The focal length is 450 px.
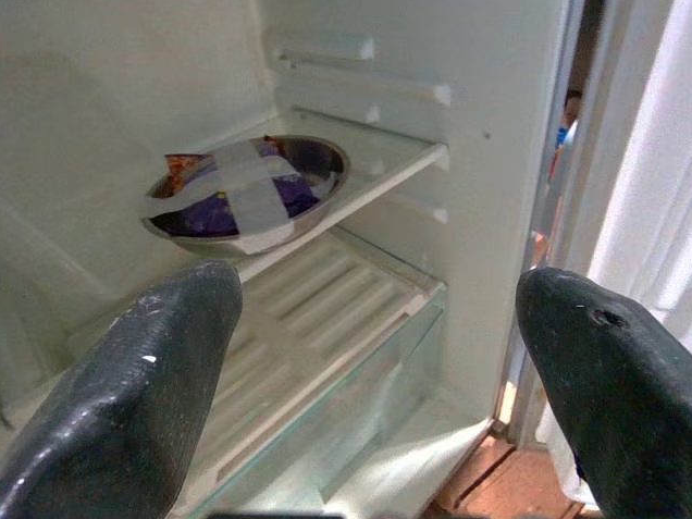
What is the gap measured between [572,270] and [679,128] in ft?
0.535

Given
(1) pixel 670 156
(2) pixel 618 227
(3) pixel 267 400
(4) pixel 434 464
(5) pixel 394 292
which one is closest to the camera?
(1) pixel 670 156

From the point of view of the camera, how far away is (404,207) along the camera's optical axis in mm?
496

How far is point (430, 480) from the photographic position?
583mm

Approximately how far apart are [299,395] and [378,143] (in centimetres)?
26.7

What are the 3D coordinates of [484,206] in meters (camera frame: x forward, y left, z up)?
(0.417, -0.132, 0.051)

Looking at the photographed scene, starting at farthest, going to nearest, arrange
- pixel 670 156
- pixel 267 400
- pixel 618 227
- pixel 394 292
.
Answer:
pixel 394 292 → pixel 267 400 → pixel 618 227 → pixel 670 156

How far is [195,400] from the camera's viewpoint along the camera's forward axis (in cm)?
7.7

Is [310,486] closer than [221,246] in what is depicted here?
No

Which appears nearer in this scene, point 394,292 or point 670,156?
point 670,156

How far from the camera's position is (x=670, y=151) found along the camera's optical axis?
0.853ft

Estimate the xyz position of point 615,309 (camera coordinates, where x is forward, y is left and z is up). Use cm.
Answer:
(7.1, -4.4, -0.8)

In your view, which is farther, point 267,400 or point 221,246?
point 267,400

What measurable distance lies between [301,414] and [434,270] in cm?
22.6

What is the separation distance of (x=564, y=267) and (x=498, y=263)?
0.217 ft

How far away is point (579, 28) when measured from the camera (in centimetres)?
28.3

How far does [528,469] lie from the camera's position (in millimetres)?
635

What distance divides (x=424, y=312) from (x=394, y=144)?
0.646 feet

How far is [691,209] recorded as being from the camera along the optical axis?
0.818ft

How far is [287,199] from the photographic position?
310mm

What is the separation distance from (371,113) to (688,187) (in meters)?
0.282

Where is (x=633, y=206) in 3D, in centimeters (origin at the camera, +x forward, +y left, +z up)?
(30.4, -20.2, 3.8)

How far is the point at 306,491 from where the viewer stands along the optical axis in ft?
1.696
